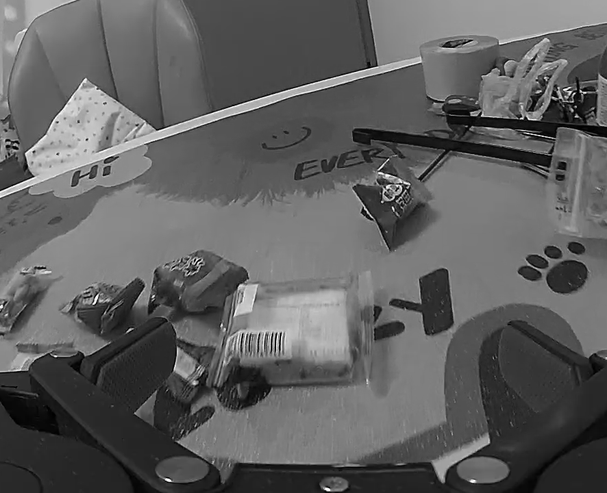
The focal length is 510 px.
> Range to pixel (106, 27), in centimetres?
101 centimeters
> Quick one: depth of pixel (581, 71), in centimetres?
48 centimeters
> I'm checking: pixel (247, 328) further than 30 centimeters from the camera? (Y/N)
N
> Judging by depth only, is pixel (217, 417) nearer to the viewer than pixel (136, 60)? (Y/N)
Y
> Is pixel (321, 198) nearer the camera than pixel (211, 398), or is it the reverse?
pixel (211, 398)
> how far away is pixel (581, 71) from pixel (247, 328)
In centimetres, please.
46 centimeters
